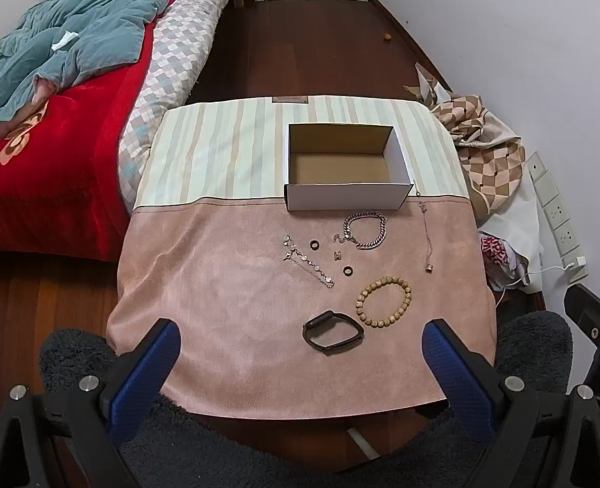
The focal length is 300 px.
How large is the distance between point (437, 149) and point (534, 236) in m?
0.522

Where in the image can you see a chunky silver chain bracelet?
[367,230]

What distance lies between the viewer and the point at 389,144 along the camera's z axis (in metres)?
0.460

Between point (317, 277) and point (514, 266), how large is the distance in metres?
0.673

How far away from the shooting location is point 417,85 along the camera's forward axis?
1.289 m

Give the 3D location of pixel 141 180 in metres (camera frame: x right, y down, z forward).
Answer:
(-0.288, -0.113, 0.470)

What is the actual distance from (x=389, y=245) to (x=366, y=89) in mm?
1121

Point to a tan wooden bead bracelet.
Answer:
(384,300)

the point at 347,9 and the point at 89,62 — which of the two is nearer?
the point at 89,62

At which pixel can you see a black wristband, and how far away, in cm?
(333, 329), 37.5 cm

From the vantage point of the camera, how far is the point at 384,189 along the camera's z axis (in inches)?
15.68

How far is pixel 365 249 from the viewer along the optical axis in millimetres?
422

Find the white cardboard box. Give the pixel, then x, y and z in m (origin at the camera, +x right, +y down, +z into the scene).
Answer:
(347, 168), at (0.081, -0.127, 0.481)

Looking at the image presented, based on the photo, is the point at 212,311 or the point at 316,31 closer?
the point at 212,311

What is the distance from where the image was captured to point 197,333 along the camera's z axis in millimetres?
366

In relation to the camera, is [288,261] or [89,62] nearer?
[288,261]

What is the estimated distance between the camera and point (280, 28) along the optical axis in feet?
4.966

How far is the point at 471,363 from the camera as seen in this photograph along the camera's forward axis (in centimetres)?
7.9

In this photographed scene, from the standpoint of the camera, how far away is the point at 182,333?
0.365 metres

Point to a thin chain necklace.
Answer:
[425, 235]

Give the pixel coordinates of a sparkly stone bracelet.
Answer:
(309, 262)

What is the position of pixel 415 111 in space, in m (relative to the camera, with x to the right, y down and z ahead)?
(0.246, -0.280, 0.546)

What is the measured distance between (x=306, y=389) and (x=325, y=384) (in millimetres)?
26
